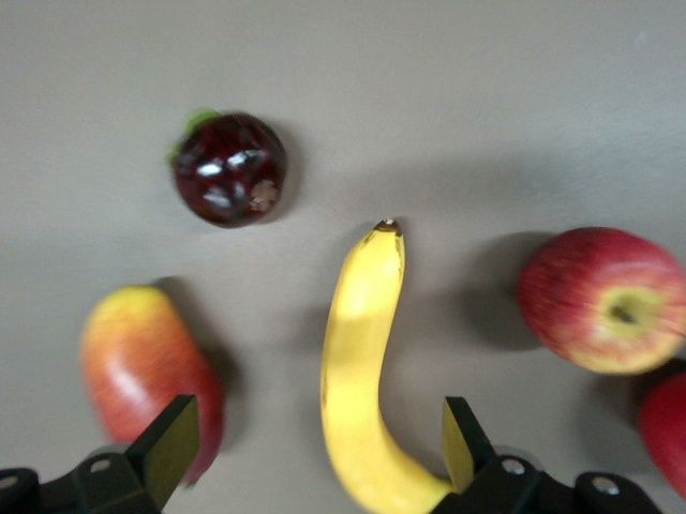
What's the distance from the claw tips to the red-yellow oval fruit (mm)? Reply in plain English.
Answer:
Measured from the fingertips, the red-yellow oval fruit is 112 mm away.
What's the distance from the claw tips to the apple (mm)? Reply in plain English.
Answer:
Measured from the fingertips, the apple is 138 mm away.
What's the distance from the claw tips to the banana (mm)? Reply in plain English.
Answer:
Measured from the fingertips, the banana is 66 mm away.
